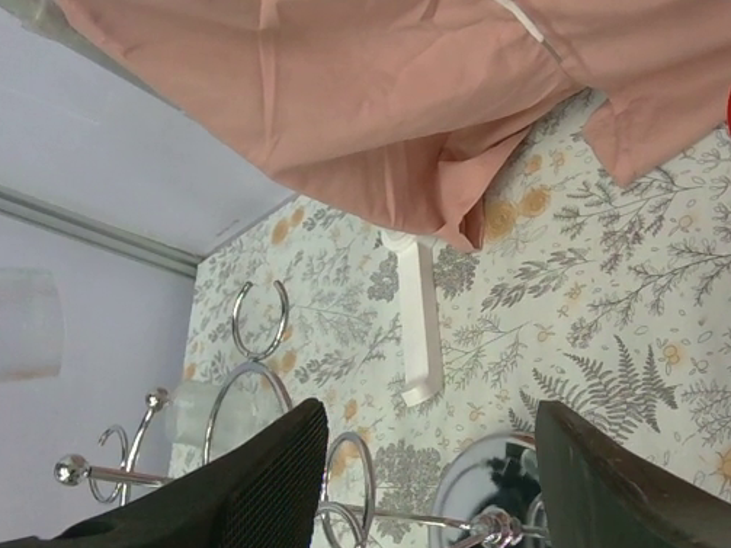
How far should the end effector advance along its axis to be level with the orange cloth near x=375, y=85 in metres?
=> 0.330
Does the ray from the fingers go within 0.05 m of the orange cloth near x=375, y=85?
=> Nope.
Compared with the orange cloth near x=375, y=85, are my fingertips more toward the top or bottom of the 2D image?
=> Bottom.
